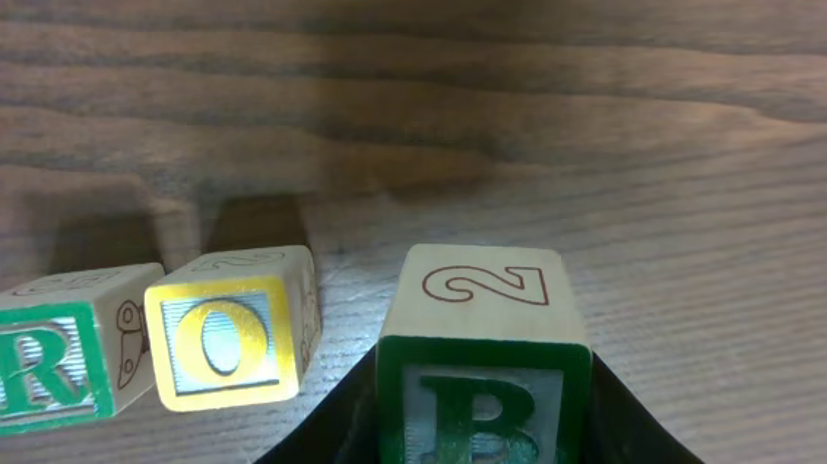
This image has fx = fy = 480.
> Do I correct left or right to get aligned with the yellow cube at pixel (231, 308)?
left
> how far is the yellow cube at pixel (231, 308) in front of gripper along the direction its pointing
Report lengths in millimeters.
approximately 12 mm
